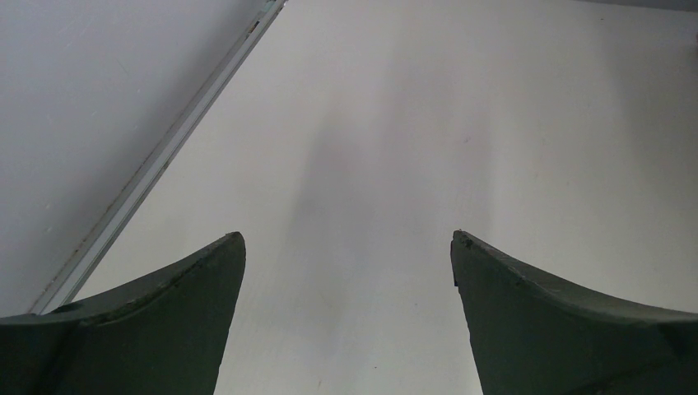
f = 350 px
[request] Using depth, how far is the surface at (559, 377) from the surface at (408, 267), in mm? Roughly is fine. Don't use digits.
[reply] one hundred sixty-eight millimetres
[request] Judging from the image, how far is the surface at (424, 209) from the surface at (63, 107), in mm? Roughly is fine. Don't use digits.
[reply] three hundred three millimetres
[request] Can you measure the surface at (224, 184) to the surface at (185, 18), in mm? Roughly is fine. Don't use digits.
[reply] two hundred twenty-six millimetres
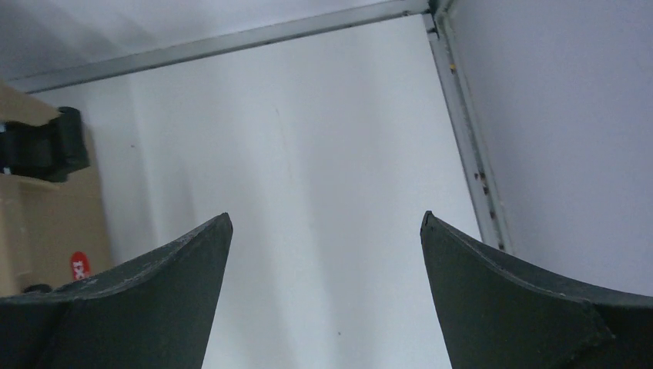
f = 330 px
[request] Using depth, how far is the surface at (311, 38) from the surface at (326, 121), in mm? Roughly is fine. Don't use digits.
[reply] one hundred twenty millimetres
[request] Judging from the image, how far is the surface at (533, 228) from the surface at (321, 308), in mm? Roughly is fine. Don't use digits.
[reply] two hundred seventy-four millimetres
[request] Can you measure the surface at (413, 18) to the surface at (540, 75), in mm? Roughly is fine. Don't use digits.
[reply] two hundred one millimetres
